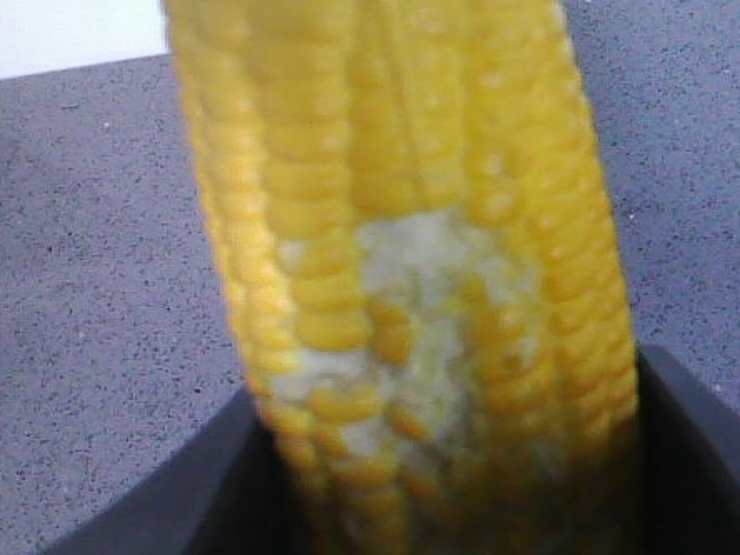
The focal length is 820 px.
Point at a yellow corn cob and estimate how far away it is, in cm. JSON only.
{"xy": [387, 109], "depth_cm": 8.4}
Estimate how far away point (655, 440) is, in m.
0.100
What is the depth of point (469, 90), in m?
0.086
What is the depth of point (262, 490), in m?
0.093
